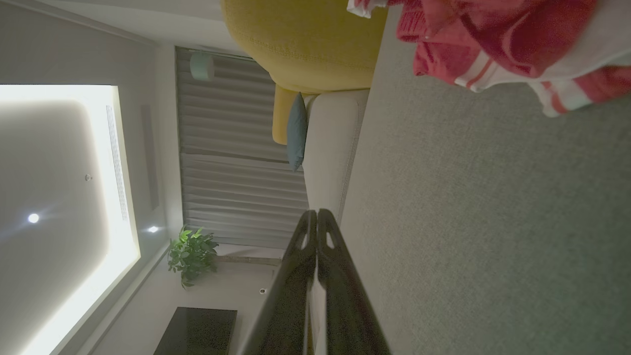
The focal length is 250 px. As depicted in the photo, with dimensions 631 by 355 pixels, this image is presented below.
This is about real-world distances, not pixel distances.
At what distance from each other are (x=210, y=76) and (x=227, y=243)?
2734 mm

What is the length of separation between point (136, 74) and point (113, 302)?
2821 millimetres

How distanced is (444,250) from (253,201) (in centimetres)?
415.5

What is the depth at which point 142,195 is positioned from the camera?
3374mm

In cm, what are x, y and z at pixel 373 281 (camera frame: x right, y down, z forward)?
(6.7, 12.0, 27.5)

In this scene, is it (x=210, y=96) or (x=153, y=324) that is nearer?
(x=153, y=324)

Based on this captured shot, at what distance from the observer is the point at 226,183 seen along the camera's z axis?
13.176ft

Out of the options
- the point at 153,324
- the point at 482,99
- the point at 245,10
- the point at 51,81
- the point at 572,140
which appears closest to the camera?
the point at 572,140

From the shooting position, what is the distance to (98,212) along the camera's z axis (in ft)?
8.41

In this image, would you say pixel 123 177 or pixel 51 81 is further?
pixel 123 177

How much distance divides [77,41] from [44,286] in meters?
2.10

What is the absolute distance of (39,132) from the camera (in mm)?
1870

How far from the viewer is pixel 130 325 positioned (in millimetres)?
2622

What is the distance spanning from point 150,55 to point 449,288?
4.22 metres

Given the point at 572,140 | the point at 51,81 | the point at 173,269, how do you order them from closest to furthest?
the point at 572,140 → the point at 51,81 → the point at 173,269

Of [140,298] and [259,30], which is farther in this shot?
[140,298]

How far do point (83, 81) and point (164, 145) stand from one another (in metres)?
1.50

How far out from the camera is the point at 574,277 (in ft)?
0.34

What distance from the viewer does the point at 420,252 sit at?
203 mm

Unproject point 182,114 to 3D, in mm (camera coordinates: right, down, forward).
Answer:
(-1958, -914, 3675)

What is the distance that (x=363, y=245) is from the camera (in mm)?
320

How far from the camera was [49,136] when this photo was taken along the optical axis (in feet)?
6.43

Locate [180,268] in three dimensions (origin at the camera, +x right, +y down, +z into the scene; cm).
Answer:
(-192.1, 128.4, 337.2)
